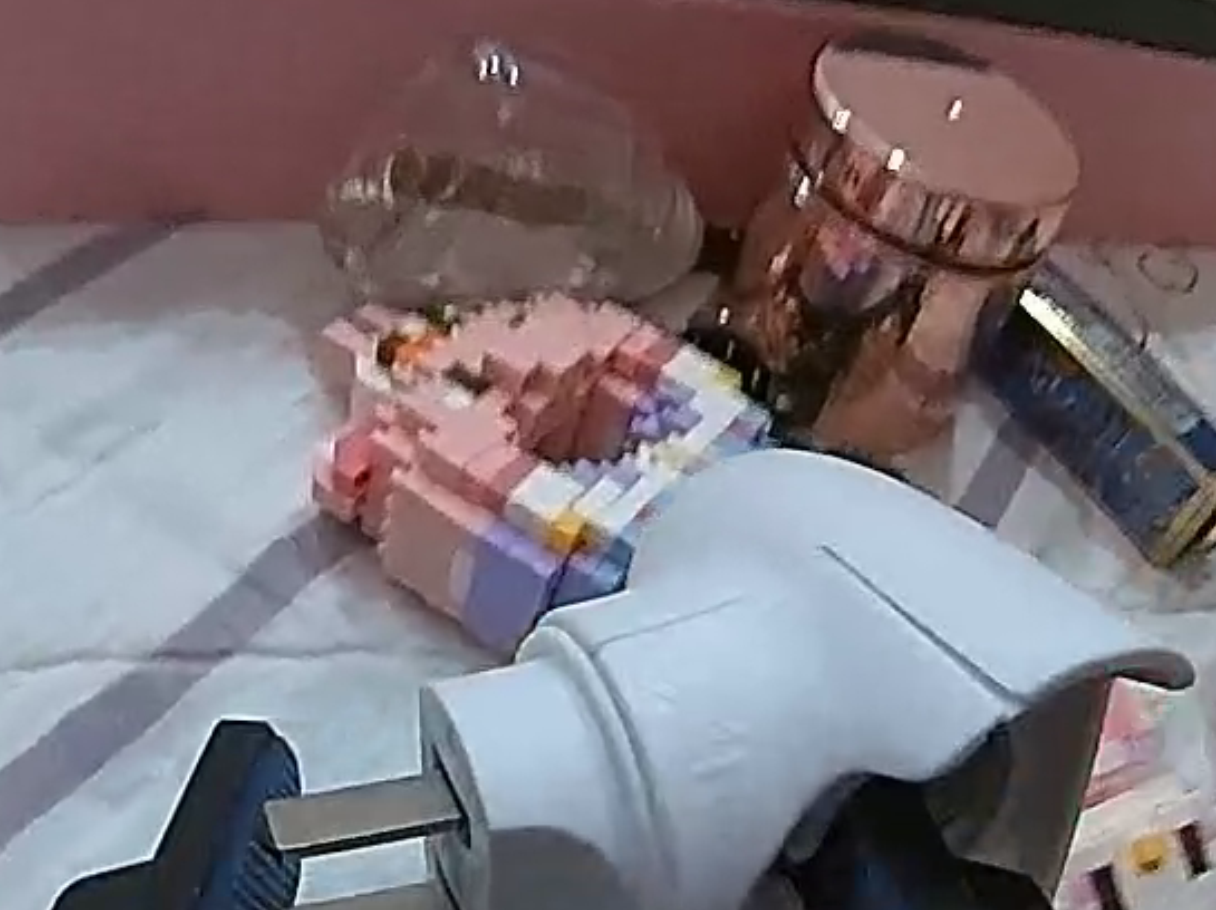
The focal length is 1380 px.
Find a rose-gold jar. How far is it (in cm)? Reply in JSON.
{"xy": [922, 197], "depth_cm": 18.0}
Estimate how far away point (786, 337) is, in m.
0.204
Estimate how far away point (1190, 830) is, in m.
0.140
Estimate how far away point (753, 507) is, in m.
0.119
